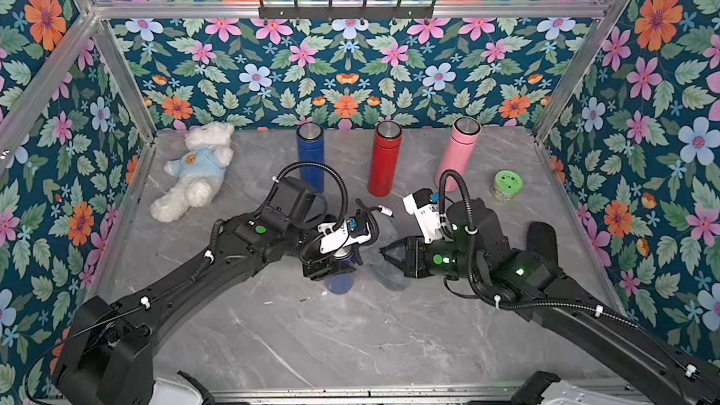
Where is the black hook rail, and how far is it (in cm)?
(331, 13), 93.5 cm
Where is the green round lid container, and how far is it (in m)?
(507, 184), 1.044 m
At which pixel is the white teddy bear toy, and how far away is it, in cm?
(196, 174), 103.3 cm
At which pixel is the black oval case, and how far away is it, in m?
(541, 238), 0.988 m
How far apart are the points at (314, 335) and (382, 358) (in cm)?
14.5
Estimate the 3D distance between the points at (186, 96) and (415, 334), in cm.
86.1
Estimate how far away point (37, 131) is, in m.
0.811
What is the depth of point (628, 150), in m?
0.926
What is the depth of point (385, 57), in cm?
107.6
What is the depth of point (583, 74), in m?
1.073
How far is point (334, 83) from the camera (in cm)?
113.6
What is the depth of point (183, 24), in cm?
99.4
